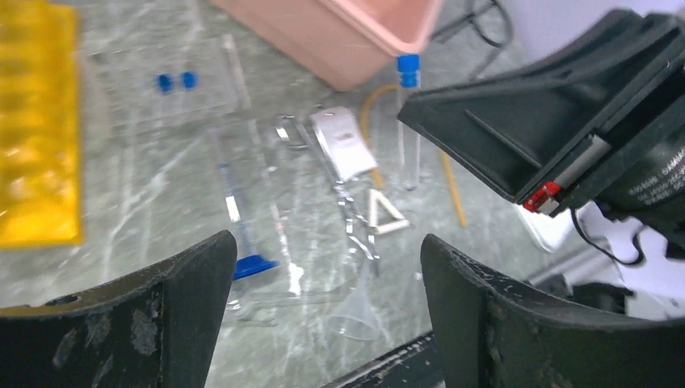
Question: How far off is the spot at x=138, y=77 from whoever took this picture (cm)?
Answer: 36.5

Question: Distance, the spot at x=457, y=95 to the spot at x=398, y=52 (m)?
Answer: 0.192

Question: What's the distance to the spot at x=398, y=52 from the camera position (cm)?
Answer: 35.2

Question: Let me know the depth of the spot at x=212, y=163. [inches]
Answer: 15.1

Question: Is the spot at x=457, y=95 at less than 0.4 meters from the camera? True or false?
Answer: True.

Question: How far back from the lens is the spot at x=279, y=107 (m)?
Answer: 0.435

